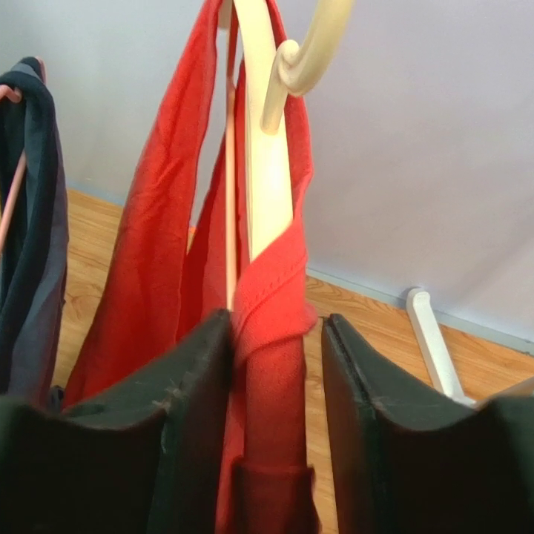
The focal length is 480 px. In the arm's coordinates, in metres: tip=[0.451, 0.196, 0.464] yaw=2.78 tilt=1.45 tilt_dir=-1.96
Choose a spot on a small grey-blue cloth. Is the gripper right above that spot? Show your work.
Small grey-blue cloth: at (30, 310)
Where the gripper would land: (277, 320)
Offset right in the image ≈ -0.102 m
Offset up in the image ≈ 0.041 m
Image right, in the arm's axes = (cos(yaw), sin(yaw)) = (cos(2.78), sin(2.78)) = (-0.935, 0.354)
Image up, in the arm's axes = (-sin(yaw), cos(yaw)) = (-0.354, -0.935)
Move = offset right · image right + offset up · image up = -0.102 · (-0.935, 0.354) + 0.041 · (-0.354, -0.935) = (0.081, -0.074) m
New position = tip + move = (0.451, 0.196) + (0.081, -0.074) = (0.532, 0.122) m
Distance to move = √(0.081² + (-0.074)²) = 0.110 m
Lined up (within 0.02 m)? 0.110 ≥ 0.02, so no
